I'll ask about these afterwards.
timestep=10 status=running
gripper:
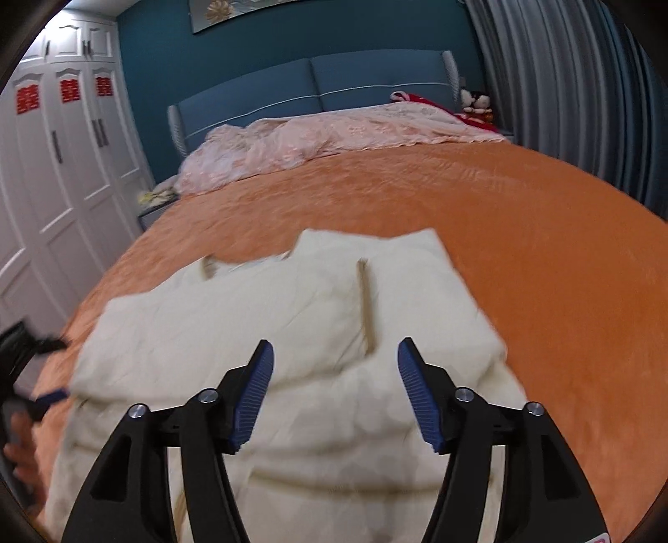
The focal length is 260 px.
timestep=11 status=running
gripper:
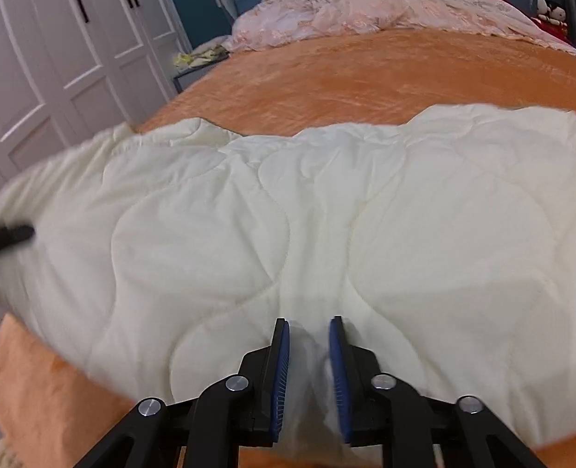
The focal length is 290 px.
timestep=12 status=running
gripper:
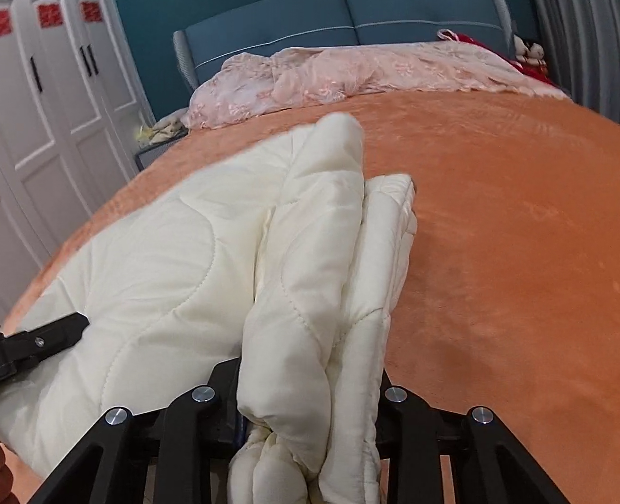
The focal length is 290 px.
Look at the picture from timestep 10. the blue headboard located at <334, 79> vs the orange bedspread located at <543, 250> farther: blue headboard
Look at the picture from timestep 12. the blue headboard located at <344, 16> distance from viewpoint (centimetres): 114.5
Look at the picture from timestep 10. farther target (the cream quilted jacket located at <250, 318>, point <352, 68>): point <352, 68>
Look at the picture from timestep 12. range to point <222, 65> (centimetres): 126.5
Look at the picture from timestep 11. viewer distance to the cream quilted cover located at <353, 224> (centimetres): 15.3
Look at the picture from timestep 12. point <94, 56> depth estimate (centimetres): 103.4
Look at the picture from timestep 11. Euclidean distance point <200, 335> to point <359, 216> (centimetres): 10.4
